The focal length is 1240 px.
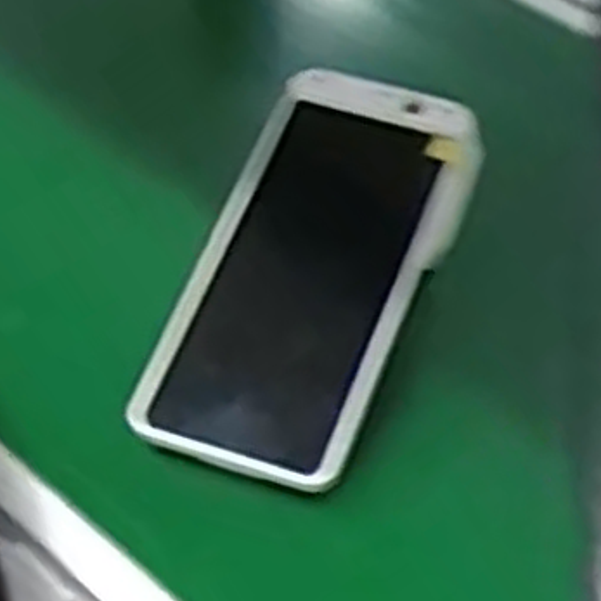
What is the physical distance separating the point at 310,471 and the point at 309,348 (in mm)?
48

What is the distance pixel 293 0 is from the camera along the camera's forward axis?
3.729 ft

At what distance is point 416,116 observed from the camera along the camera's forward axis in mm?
538

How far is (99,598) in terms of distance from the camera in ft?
1.42

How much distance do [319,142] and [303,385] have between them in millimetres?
122

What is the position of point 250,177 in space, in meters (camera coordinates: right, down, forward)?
(-0.021, -0.051, 0.531)

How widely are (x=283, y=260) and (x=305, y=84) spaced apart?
3.46 inches

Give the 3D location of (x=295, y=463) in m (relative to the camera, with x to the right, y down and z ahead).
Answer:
(-0.002, 0.060, 0.454)

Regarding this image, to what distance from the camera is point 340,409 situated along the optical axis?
0.46 m

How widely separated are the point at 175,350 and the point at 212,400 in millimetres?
29

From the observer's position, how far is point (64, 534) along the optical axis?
43.9cm

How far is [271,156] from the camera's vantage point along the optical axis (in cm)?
53.9

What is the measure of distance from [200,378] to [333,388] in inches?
2.19

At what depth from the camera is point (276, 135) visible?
1.800ft

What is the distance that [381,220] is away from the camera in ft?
1.66

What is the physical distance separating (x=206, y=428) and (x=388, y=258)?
98 millimetres

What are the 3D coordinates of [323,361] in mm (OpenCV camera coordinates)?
(8, 23, 465)

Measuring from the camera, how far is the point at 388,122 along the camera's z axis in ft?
1.77
